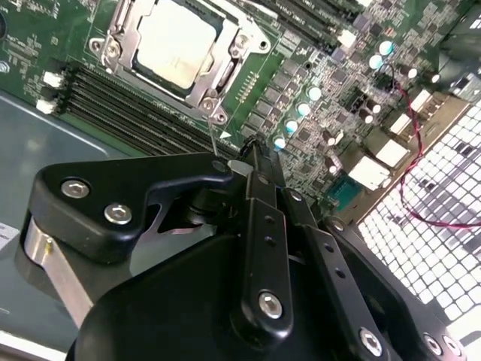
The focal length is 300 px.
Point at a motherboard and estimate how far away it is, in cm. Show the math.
Location: (155, 77)
Endpoints: (34, 105), (437, 105)
Apparent size = 437 - 34 = 403 px
True size ~ 26.3 cm
Distance from the camera = focal length * true size / apparent size = 300 * 26.3 / 403 = 19.6 cm
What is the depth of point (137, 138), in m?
0.223
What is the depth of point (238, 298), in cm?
6.5
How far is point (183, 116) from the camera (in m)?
0.214
